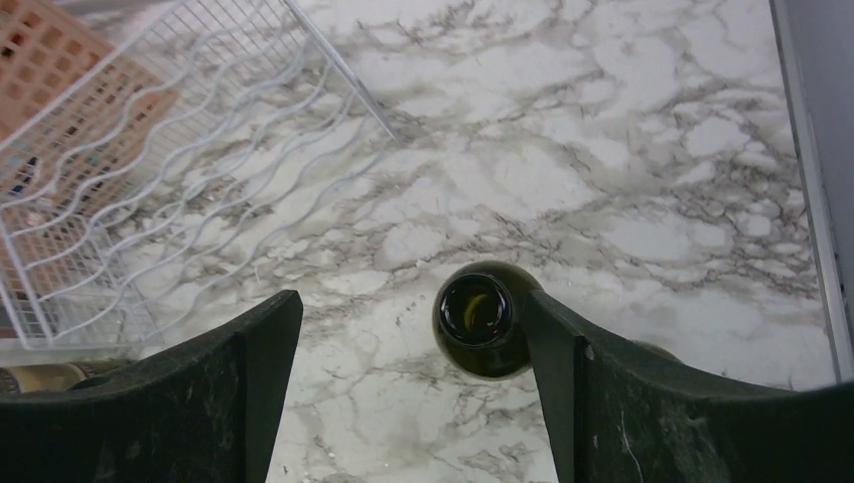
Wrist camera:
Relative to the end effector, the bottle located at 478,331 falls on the right.
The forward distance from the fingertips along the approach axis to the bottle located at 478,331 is 1.3 inches.
